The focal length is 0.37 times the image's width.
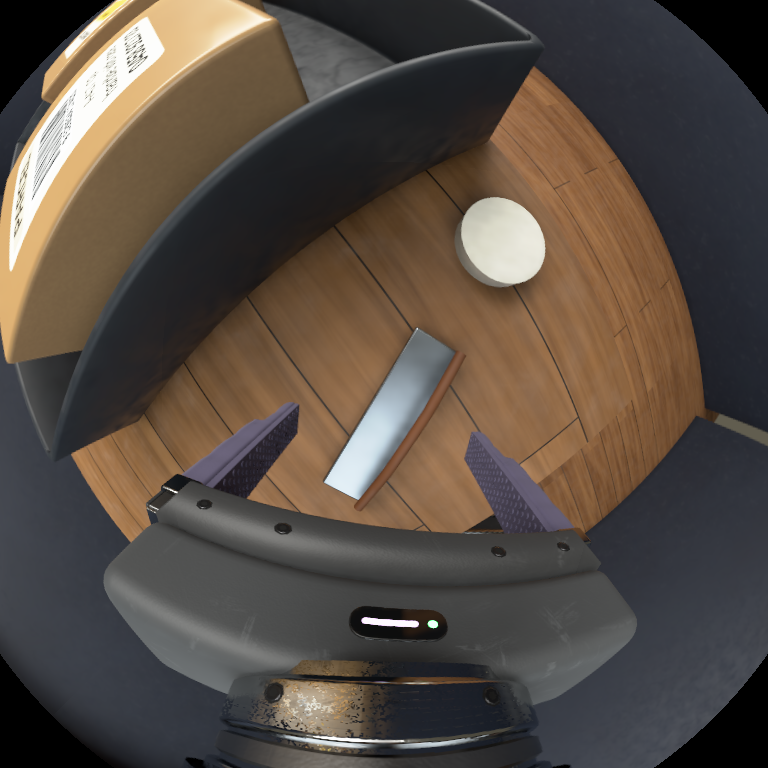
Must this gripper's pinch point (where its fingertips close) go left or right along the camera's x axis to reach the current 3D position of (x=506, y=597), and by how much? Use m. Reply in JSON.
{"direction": "right", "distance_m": 0.028}

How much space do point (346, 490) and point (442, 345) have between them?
0.210m

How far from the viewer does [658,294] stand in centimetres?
99.9

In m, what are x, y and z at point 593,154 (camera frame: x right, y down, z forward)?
(1.126, -1.234, 0.854)

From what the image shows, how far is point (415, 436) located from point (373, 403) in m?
0.060

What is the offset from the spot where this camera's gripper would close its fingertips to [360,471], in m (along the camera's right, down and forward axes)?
(-0.029, 0.069, 0.124)

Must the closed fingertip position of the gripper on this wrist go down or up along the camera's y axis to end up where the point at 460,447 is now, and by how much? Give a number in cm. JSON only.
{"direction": "down", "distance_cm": 4.1}

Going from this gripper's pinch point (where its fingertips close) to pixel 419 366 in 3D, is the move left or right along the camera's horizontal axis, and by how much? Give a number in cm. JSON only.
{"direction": "right", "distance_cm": 3.8}

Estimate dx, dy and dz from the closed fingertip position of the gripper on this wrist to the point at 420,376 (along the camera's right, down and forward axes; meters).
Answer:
(0.039, -0.045, 0.101)

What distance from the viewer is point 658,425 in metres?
1.151

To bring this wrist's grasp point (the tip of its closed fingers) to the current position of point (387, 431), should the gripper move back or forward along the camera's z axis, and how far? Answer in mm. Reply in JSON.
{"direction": "forward", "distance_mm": 113}

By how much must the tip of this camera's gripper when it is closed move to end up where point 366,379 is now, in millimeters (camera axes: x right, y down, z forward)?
(-20, -42, 110)

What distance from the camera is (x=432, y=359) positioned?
0.990ft

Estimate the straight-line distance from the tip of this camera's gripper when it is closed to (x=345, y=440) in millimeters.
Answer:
136

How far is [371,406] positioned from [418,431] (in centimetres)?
6.1

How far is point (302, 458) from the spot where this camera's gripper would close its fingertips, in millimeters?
175

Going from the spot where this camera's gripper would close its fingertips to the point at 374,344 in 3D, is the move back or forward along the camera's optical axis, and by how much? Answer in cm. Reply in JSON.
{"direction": "forward", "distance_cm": 10.2}

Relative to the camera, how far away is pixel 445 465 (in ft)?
1.101

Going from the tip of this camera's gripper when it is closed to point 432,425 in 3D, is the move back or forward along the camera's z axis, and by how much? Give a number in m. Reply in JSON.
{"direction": "forward", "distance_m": 0.120}

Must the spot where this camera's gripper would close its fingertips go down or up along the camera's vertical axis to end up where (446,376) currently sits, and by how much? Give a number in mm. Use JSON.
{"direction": "up", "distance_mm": 44}
